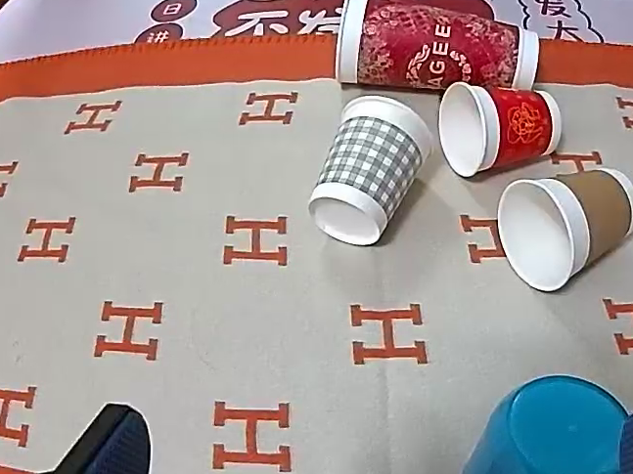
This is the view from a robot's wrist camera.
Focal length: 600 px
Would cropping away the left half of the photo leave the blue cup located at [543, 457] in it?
yes

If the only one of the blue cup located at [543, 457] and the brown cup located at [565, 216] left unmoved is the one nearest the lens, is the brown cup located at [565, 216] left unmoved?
no

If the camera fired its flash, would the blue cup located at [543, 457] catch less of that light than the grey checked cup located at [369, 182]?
no

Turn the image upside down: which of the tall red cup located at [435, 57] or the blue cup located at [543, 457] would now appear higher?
the blue cup

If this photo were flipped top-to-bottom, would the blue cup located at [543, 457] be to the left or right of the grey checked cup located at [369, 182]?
right

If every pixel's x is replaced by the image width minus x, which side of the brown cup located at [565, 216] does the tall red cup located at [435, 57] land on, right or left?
right

